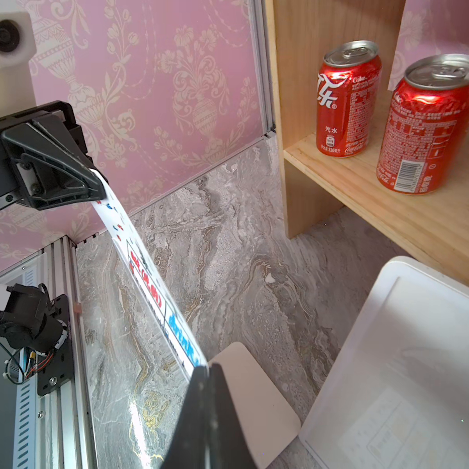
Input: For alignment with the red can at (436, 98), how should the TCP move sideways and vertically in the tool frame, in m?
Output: right 0.19 meters; up 0.08 meters
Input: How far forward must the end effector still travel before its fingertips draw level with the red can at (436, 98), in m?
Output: 0.18 meters
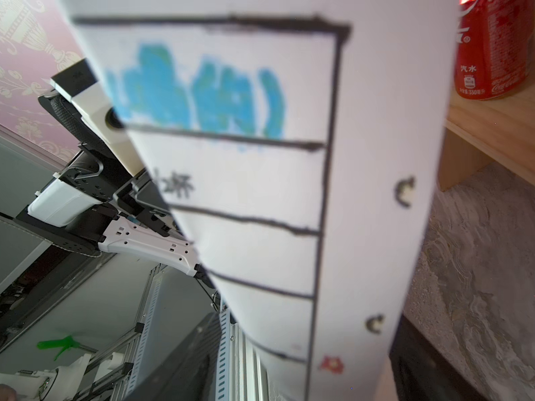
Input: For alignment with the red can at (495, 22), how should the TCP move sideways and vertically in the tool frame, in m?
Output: right 0.16 meters; up 0.13 meters
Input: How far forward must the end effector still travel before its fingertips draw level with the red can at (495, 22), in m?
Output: 0.17 meters
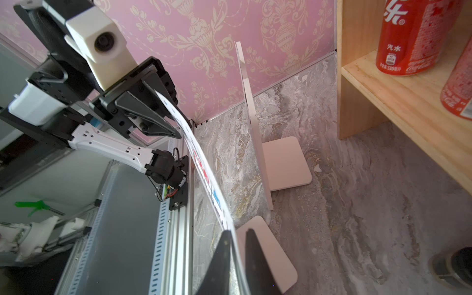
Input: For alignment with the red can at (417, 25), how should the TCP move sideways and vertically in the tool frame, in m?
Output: right 0.20 meters; up 0.12 meters
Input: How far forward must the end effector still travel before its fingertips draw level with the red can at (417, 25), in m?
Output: 0.15 meters
